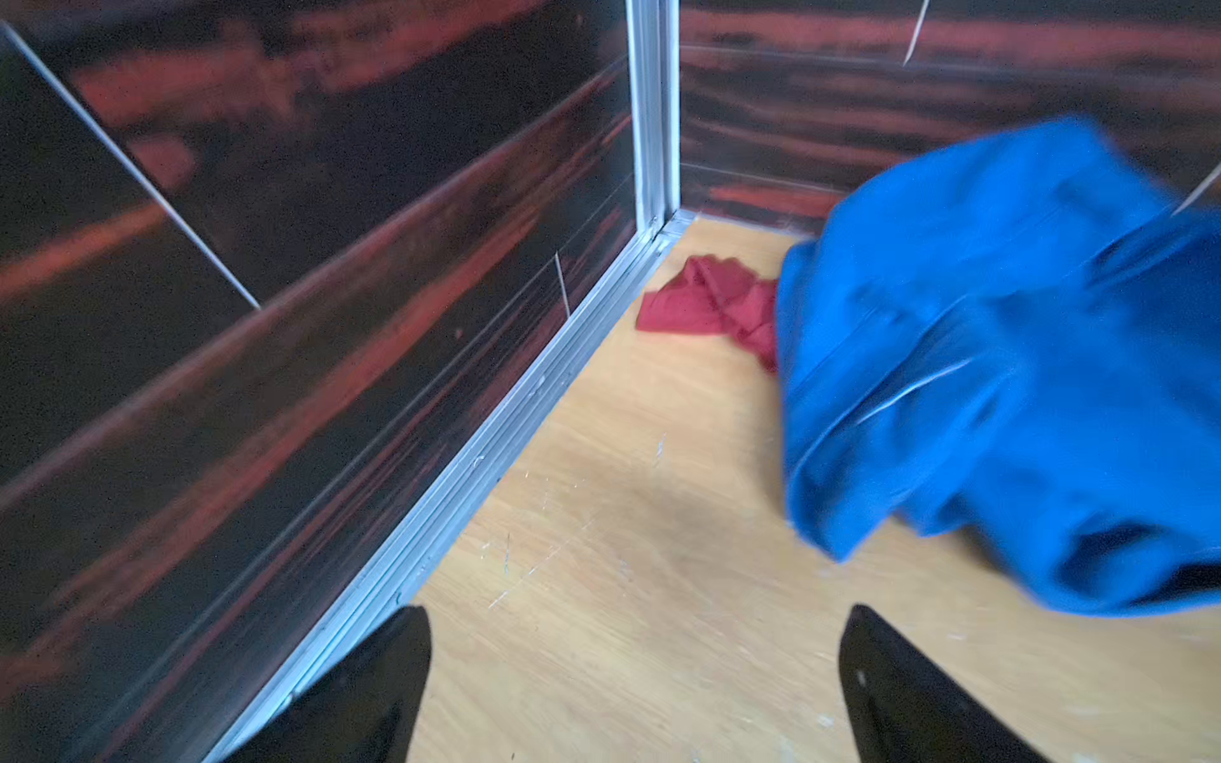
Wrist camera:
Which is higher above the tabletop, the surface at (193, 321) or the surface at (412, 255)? the surface at (193, 321)
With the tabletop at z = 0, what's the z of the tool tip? roughly 17.7 centimetres
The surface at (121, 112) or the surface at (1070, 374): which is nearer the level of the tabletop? the surface at (1070, 374)
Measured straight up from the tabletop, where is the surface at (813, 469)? roughly 5.9 centimetres
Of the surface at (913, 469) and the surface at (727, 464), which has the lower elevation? the surface at (727, 464)
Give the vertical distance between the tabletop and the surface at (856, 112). roughly 11.6 centimetres
